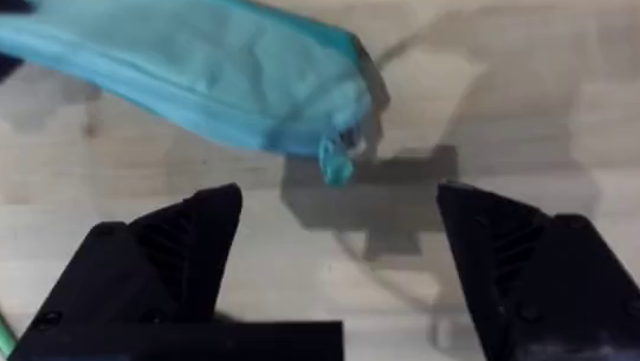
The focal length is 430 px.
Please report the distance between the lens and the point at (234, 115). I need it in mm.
196 mm.
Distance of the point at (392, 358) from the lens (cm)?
29.8 cm.
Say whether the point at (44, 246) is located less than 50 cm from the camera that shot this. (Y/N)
Y.
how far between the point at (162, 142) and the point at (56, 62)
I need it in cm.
10.9 cm.
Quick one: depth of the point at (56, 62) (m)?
0.205 m.
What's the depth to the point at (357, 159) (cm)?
27.6 cm.
